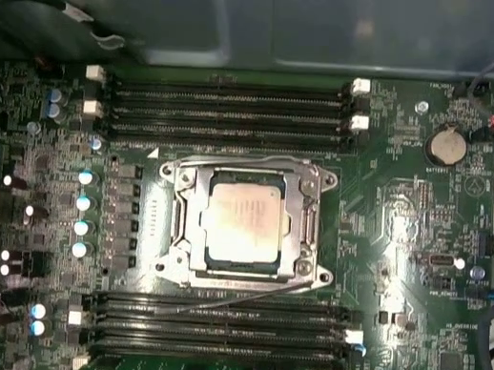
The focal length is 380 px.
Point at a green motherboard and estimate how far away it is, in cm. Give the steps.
Pixel: (396, 259)
Edges: (47, 261), (490, 278)
Span in the image = √((490 − 47)² + (278 − 261)²) = 443 px
Actual span ≈ 25.6 cm
Depth = focal length × actual span ÷ span in the image = 380 × 25.6 ÷ 443 = 22.0 cm
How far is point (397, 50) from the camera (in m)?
0.196
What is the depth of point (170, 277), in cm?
21.6
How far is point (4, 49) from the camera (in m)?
0.213
